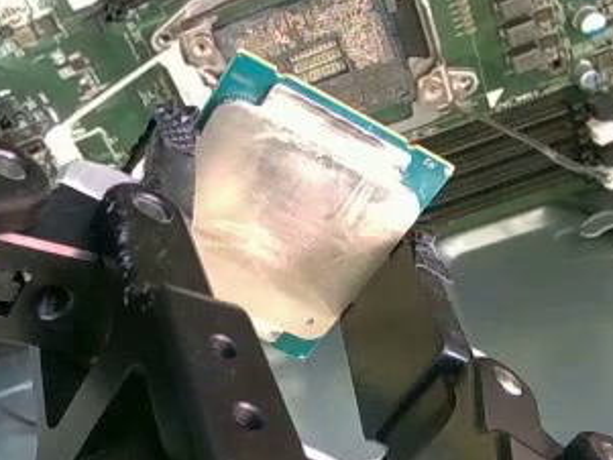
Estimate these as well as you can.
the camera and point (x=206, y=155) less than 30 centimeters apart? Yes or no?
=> Yes
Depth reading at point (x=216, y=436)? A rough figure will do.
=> 7 centimeters
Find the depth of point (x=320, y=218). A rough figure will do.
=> 15 centimeters
